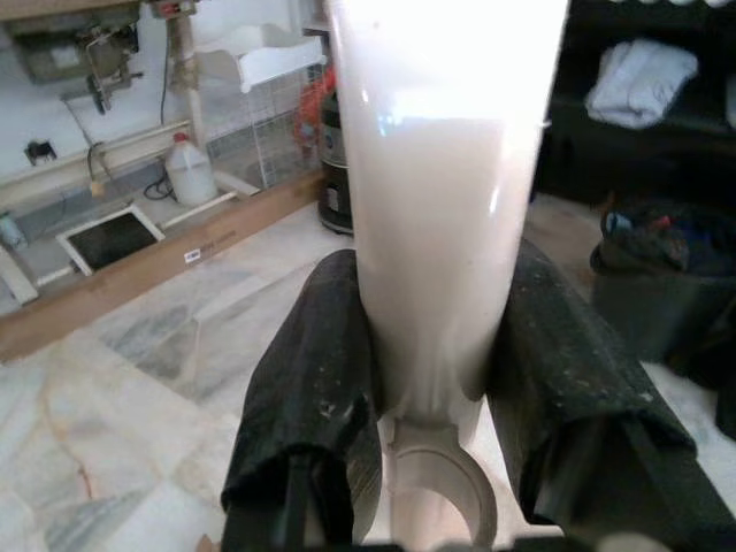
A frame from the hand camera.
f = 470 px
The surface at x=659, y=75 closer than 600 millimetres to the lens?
no
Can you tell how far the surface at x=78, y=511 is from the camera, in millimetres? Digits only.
836
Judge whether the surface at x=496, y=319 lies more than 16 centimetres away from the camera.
no
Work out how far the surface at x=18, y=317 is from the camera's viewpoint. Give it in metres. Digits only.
1.099
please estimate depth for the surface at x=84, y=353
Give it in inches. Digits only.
43.9
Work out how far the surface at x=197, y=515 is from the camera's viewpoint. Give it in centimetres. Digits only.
82.0
